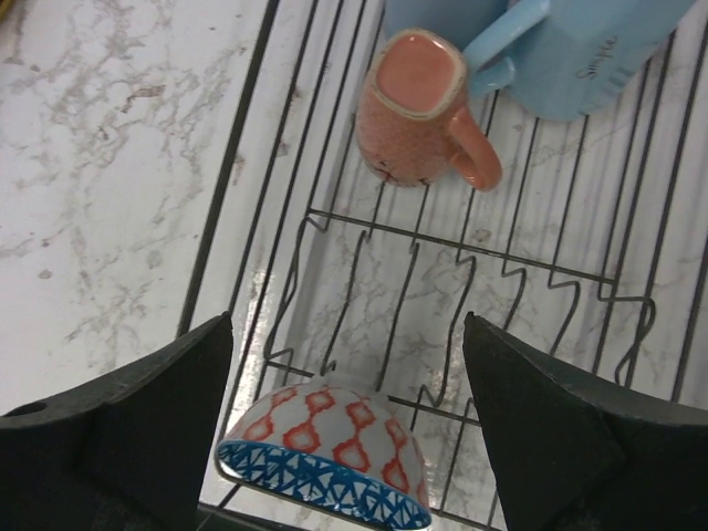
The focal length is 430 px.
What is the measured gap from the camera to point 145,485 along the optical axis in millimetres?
86

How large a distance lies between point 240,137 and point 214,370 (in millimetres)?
245

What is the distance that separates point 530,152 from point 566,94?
59mm

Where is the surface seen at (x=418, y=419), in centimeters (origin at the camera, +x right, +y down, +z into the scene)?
(4.7, 10.7, 30.1)

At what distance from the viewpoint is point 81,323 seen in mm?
333

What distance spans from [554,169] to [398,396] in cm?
19.4

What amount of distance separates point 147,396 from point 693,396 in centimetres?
33.7

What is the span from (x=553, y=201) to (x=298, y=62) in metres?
0.217

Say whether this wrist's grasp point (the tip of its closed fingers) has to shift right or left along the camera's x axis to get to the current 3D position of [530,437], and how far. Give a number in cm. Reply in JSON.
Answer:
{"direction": "right", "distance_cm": 4.0}

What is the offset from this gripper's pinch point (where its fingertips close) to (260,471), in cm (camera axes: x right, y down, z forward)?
(-4.5, 8.5, 7.3)

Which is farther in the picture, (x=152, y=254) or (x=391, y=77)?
(x=152, y=254)

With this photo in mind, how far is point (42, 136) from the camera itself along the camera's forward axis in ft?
1.149

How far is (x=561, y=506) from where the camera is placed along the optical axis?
0.263ft

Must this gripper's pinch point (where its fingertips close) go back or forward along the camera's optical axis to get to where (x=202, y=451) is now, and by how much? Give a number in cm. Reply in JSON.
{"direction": "back", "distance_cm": 3.0}

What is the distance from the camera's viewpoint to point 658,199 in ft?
0.969

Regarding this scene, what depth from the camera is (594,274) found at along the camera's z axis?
0.296 metres

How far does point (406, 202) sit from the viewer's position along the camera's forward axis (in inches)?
12.35

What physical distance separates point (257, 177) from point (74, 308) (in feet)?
0.579

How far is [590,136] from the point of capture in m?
0.304

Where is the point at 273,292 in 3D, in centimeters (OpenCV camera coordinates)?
(-5.8, 1.9, 31.9)

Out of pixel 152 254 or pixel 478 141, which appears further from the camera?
pixel 152 254

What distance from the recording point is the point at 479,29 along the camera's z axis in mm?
242

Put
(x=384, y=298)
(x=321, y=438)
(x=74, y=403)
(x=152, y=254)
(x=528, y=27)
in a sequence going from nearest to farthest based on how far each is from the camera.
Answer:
(x=74, y=403), (x=321, y=438), (x=528, y=27), (x=384, y=298), (x=152, y=254)

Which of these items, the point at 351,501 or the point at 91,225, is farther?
the point at 91,225

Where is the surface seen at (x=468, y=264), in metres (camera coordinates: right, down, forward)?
(0.082, -0.001, 0.306)

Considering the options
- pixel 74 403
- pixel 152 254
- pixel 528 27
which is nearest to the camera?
pixel 74 403

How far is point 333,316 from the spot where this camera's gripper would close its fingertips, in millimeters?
165
